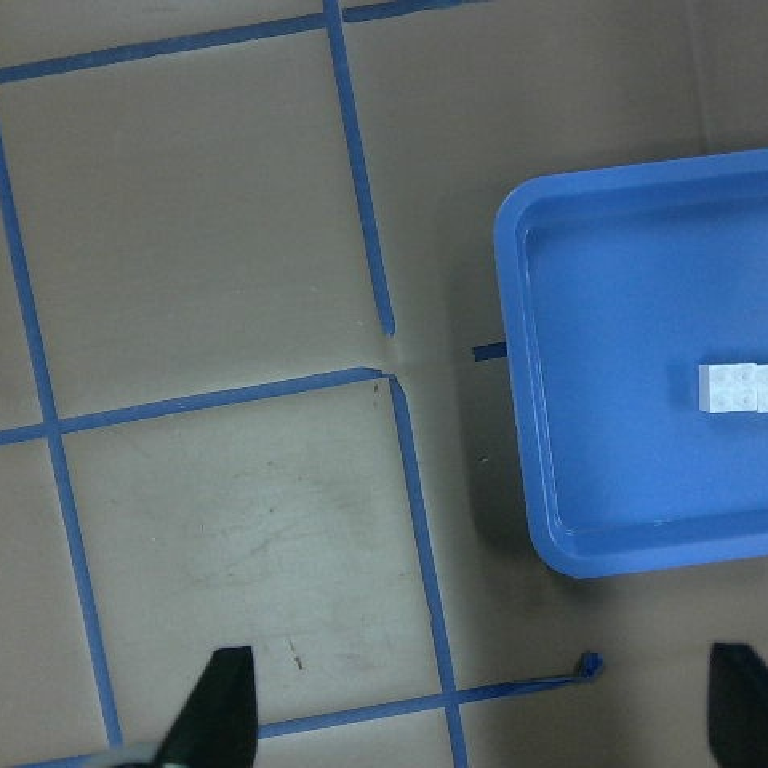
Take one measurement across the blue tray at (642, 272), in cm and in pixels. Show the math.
True size ≈ 26.3 cm
Opposite edges: (711, 157), (759, 555)
Size in pixels = sqrt((759 - 711)^2 + (555 - 157)^2) = 401 px
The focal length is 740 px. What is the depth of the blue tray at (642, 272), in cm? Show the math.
Depth = focal length * true size / size in pixels = 740 * 26.3 / 401 = 48.5 cm
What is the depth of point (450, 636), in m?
0.526
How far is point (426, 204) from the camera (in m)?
0.508
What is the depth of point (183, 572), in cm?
51.9
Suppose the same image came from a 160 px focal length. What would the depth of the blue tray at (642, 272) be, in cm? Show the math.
Depth = focal length * true size / size in pixels = 160 * 26.3 / 401 = 10.5 cm
